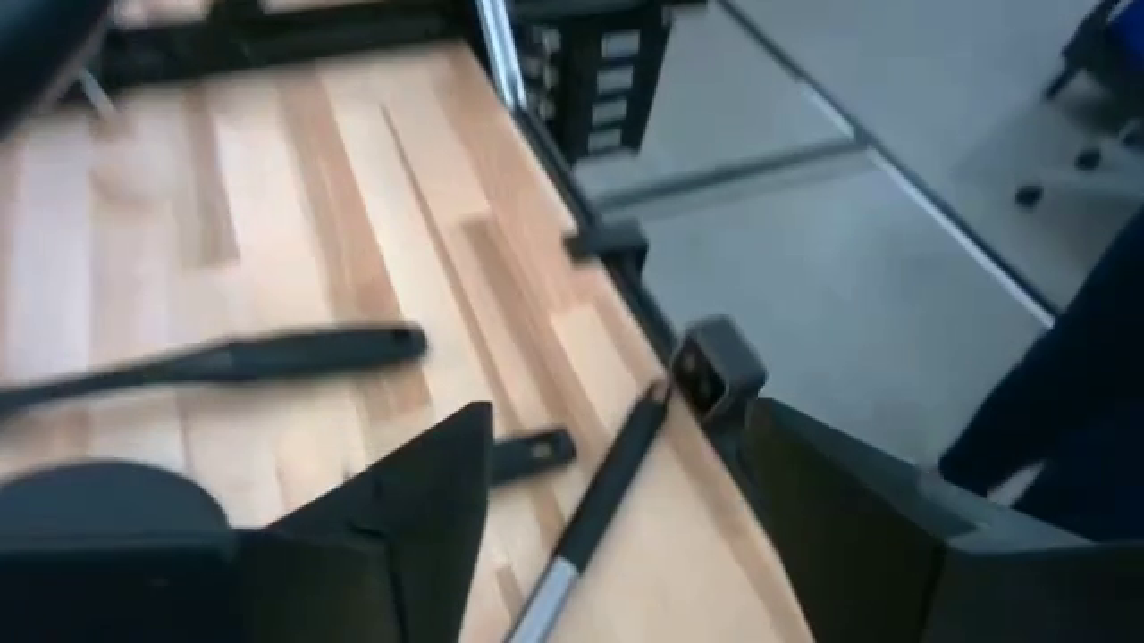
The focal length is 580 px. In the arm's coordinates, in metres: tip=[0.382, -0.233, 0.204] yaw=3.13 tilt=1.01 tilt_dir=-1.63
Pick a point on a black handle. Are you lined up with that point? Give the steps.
Black handle: pixel (614, 475)
Going straight down, the gripper lands at: (562, 639)
Gap right in the picture: about 0.025 m
Gap up in the picture: about 0.077 m
Picture right, in the arm's axes = (cos(yaw), sin(yaw)) = (cos(3.13), sin(3.13)) = (-1.000, 0.012)
Picture up, in the arm's axes = (-sin(yaw), cos(yaw)) = (-0.012, -1.000)
Move = gap right * picture right + gap up * picture up = 0.025 * (-1.000, 0.012) + 0.077 * (-0.012, -1.000) = (-0.026, -0.077) m
New position = tip + move = (0.382, -0.233) + (-0.026, -0.077) = (0.356, -0.310) m
Length of the move = sqrt((-0.026)^2 + (-0.077)^2) = 0.081 m
Lined up (within 0.02 m)? 0.081 >= 0.02, so no
